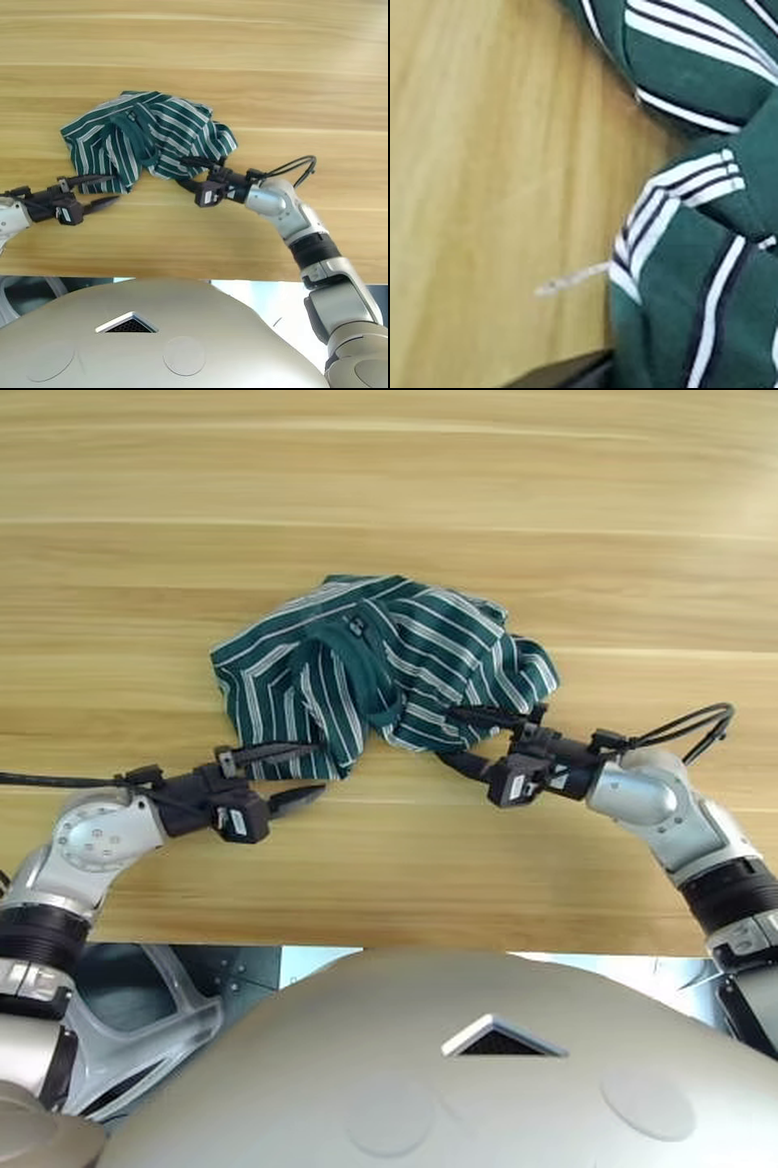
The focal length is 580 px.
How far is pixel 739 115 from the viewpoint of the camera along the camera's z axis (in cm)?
16.3

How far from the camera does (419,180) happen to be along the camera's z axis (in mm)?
126

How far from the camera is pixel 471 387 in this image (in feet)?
0.336

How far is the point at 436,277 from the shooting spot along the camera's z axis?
0.114 m

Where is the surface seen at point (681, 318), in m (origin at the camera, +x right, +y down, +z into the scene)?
(0.019, 0.025, 0.115)

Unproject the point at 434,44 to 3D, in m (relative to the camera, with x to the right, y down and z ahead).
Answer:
(-0.032, -0.032, 0.150)

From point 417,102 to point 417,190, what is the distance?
0.074 feet

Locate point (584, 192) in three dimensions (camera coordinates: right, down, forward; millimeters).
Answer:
(0, 0, 145)

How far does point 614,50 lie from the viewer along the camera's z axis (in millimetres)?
170

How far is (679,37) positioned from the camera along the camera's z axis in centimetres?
16.8

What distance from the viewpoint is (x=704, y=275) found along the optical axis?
121mm

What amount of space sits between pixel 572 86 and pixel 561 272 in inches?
2.40

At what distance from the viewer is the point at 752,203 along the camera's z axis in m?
0.144

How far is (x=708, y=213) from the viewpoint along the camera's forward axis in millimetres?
140

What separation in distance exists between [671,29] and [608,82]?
2.3 cm
